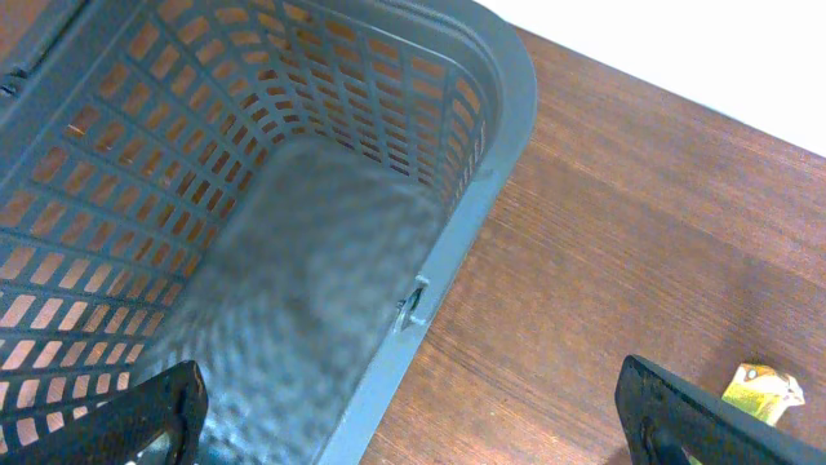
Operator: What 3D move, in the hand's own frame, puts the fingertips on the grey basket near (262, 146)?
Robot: left: 175 mm / down: 49 mm / forward: 402 mm
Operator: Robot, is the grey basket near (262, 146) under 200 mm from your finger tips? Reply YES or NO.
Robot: NO
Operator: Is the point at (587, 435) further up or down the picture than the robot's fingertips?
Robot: down
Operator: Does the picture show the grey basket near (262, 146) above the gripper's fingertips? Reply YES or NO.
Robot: YES
